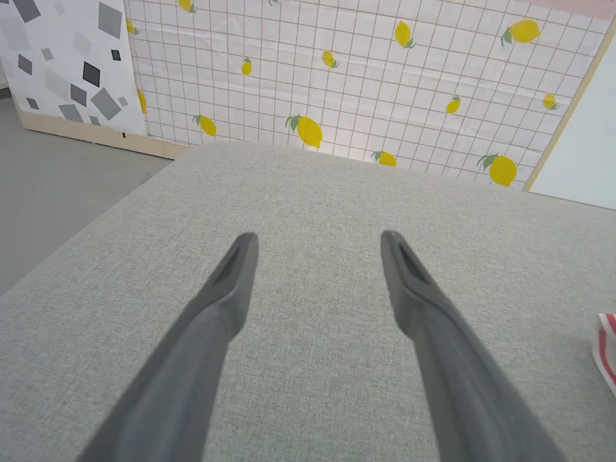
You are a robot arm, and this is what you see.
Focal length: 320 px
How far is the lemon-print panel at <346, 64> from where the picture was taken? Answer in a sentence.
Relative to the camera, the lemon-print panel at <346, 64> sits at a depth of 82.4 cm.
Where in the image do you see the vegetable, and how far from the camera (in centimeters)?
The camera can't see the vegetable from here.
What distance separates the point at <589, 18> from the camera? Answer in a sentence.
From where the picture was taken, the point at <589, 18> is about 66.8 cm away.
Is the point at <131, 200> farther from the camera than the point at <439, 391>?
yes
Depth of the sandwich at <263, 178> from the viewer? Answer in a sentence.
I'd need a view that shows the sandwich, and this one doesn't.
